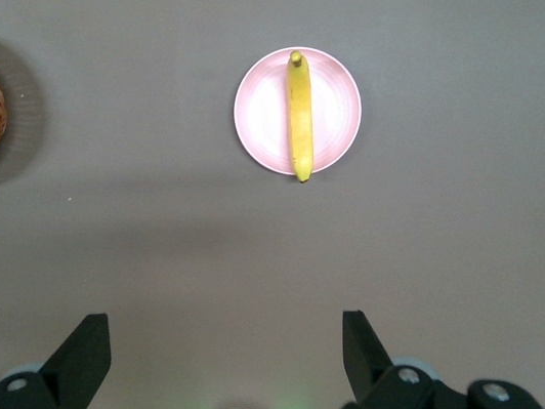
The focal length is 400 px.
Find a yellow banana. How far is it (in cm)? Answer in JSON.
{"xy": [298, 84], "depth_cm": 58.0}
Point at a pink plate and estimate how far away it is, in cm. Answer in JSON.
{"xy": [260, 106], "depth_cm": 62.7}
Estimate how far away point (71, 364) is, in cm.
11.8
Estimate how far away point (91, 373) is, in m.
0.132
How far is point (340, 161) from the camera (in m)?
0.647
